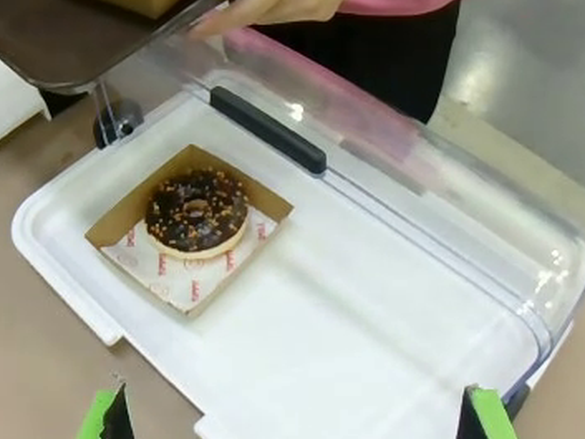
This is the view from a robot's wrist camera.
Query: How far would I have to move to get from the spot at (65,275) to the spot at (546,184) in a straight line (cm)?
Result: 165.1 cm
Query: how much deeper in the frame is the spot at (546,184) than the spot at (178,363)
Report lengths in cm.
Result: 132.8 cm
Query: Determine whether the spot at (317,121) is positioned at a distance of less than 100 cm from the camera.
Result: yes
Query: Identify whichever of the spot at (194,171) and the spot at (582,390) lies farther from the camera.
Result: the spot at (194,171)
